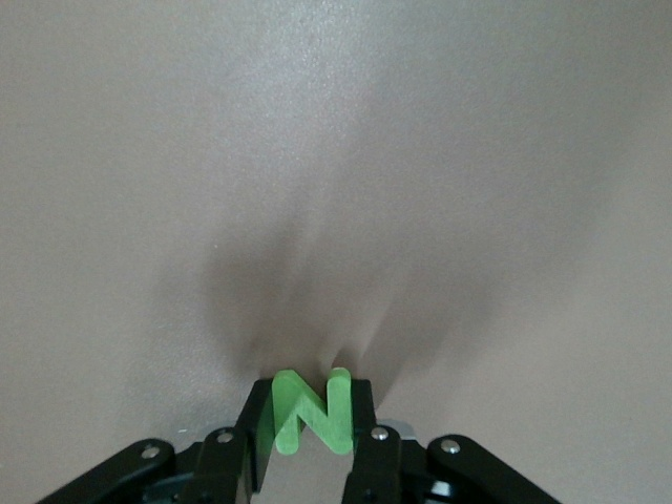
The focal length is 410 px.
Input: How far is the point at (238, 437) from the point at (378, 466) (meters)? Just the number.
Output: 0.043
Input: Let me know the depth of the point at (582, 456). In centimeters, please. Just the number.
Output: 17.0
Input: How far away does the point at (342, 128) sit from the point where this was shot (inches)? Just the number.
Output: 5.7
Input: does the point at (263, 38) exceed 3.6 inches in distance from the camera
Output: Yes.
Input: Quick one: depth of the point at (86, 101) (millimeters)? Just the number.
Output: 140
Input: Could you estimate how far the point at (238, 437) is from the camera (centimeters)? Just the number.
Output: 11.6
